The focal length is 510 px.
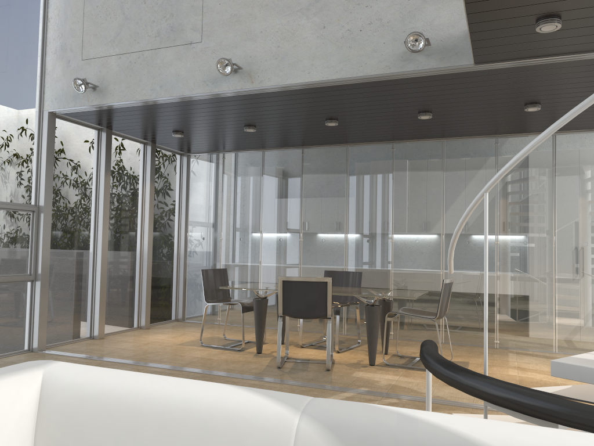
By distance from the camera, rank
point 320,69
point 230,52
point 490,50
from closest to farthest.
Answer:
point 490,50 → point 320,69 → point 230,52

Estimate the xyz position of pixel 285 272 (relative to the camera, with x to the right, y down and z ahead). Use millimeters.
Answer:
(-175, 732, 7592)

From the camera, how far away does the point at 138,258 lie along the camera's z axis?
741 centimetres

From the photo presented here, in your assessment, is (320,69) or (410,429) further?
(320,69)

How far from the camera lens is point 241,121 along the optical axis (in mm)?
6124

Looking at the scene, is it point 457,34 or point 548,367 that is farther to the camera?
point 548,367

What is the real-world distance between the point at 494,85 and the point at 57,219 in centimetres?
496

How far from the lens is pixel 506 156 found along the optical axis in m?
6.53

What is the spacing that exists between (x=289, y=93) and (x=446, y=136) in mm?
2672

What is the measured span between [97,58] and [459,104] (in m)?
3.87

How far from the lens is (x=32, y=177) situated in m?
5.74

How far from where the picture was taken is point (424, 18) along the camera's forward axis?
4265 millimetres

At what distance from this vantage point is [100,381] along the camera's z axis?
191 cm

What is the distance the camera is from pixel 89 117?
19.9 feet

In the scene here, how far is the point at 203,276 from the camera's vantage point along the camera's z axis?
6310 mm

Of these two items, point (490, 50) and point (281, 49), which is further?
point (281, 49)

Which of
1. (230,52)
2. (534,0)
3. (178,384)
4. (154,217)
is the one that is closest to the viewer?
(178,384)

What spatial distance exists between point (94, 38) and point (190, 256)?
3707mm

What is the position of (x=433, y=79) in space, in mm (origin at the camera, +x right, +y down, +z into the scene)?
(1191, -1247, 4485)

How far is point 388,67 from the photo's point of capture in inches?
172

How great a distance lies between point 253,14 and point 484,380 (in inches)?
157

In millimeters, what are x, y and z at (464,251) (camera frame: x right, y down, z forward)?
(2172, 373, 6677)

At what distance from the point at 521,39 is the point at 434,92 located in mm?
1258
